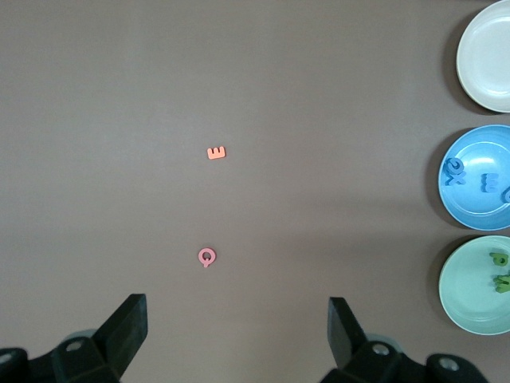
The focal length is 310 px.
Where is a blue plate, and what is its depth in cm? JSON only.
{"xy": [473, 181], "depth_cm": 59.3}
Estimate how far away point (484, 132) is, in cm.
57.2
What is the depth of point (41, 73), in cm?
58.7
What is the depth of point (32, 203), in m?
0.609
